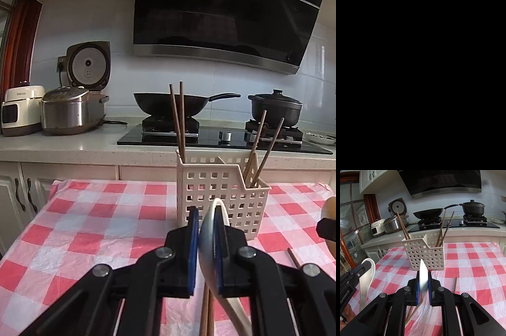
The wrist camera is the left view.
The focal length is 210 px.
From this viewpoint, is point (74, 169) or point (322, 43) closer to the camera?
point (74, 169)

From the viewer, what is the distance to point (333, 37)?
874mm

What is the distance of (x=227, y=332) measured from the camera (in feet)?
0.570

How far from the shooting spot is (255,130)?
0.808 m

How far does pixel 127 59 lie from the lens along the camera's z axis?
100.7cm

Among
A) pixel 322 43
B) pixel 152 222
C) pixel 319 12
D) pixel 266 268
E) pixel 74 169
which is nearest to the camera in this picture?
pixel 266 268

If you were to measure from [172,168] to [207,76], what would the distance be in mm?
702

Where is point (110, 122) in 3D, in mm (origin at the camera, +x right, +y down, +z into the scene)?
(-300, -229, 1014)

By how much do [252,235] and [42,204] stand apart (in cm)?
68.1

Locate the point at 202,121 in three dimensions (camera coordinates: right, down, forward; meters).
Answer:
(0.181, -0.250, 1.088)

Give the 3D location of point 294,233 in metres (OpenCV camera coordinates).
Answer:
(0.246, 0.136, 0.342)

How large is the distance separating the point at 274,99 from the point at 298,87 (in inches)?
20.96

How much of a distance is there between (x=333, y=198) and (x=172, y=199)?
1.273 feet

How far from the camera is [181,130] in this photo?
313 mm

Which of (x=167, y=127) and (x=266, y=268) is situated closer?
(x=266, y=268)

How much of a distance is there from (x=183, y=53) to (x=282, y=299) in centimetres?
105.8

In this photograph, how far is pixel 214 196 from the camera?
0.301 meters

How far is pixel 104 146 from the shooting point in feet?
1.988

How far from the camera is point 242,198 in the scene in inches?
12.05

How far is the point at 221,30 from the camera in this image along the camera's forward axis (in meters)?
0.800

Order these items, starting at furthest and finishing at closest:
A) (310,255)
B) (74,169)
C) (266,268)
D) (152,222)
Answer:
(74,169)
(152,222)
(310,255)
(266,268)

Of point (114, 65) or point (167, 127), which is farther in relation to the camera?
point (114, 65)

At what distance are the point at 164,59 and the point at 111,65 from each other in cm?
29.6
